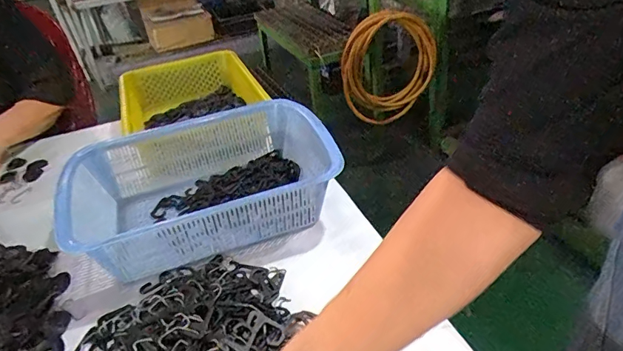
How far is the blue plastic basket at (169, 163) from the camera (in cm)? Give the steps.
Endpoints: (55, 230), (337, 145)
Actual span ≈ 42.5 cm
Span in pixels = √((337 − 55)² + (230 − 145)²) = 295 px
Focal length ≈ 450 px
Distance = focal length × actual span / span in pixels = 450 × 42.5 / 295 = 64.8 cm
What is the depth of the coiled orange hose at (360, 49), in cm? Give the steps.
Endpoints: (388, 9), (388, 123)
Actual span ≈ 43.0 cm
Span in pixels = 123 − 9 = 114 px
Distance = focal length × actual span / span in pixels = 450 × 43.0 / 114 = 169.7 cm
